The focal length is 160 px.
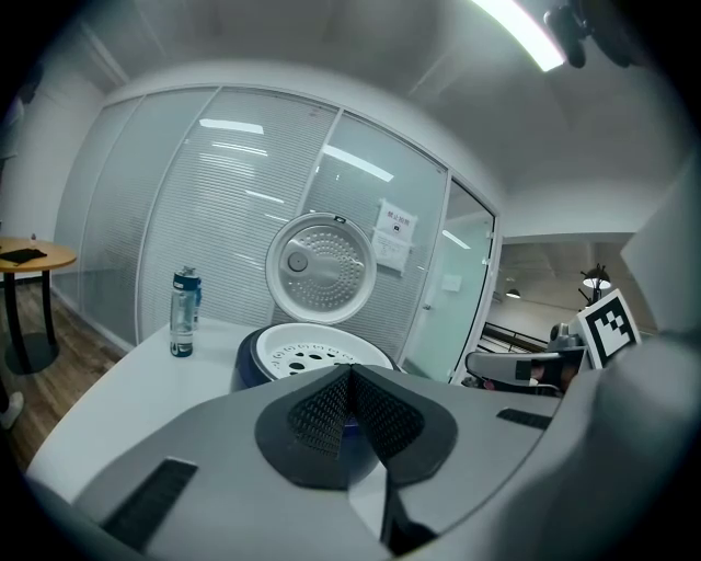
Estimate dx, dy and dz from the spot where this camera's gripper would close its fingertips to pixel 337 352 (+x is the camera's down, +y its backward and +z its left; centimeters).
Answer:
(9.4, -22.1, 2.9)

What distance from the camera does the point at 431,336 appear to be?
2.04 m

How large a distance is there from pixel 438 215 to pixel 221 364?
1.66m

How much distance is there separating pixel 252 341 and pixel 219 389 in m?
0.24

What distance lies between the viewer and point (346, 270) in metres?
0.42

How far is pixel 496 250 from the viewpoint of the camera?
4.999 feet

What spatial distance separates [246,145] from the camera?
821mm

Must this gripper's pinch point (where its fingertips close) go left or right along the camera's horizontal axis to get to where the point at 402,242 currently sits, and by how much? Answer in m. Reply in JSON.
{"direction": "right", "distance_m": 0.401}

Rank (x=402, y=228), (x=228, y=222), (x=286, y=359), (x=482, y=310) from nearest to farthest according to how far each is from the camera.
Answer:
(x=286, y=359) → (x=228, y=222) → (x=402, y=228) → (x=482, y=310)

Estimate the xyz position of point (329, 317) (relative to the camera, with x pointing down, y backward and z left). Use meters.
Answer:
(0.086, -0.398, 0.046)

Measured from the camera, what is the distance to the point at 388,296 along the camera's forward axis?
48.56 inches

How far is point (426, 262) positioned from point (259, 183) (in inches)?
53.33

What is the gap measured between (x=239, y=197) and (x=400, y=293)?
51.42 inches

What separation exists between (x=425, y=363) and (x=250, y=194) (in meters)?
2.60

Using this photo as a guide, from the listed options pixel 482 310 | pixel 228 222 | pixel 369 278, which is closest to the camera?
pixel 369 278

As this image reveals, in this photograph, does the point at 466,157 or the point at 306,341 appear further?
the point at 466,157

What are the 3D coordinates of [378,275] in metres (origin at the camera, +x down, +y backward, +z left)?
(-0.046, -1.188, -0.220)

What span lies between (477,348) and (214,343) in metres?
2.48

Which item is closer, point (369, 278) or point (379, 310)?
point (369, 278)

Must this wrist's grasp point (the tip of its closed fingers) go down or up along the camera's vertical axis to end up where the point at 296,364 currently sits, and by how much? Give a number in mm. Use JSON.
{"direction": "down", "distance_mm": 86}

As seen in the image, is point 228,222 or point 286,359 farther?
point 228,222

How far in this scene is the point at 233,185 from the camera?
0.84 m

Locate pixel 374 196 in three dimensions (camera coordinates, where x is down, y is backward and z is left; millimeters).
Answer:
(-612, -1108, -187)

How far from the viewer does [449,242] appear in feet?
5.02

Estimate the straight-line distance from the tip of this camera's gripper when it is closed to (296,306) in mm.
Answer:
287

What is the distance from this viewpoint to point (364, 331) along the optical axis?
1211 millimetres

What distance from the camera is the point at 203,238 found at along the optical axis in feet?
2.71
